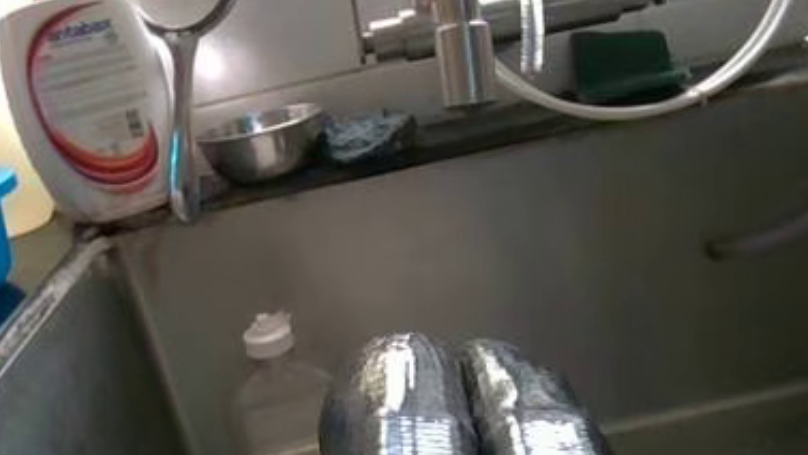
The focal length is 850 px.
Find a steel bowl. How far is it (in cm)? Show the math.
Pixel: (262, 147)
Opposite edges: (208, 159), (324, 130)
Span in the image = √((324 - 208)² + (159 - 130)²) = 120 px
True span ≈ 7.6 cm
Depth = focal length × true span / span in the image = 850 × 7.6 / 120 = 53.8 cm
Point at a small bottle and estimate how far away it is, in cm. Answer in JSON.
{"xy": [281, 395], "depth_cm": 51.3}
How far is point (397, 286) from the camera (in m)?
0.573
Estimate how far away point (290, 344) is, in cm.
50.2
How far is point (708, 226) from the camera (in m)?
0.568
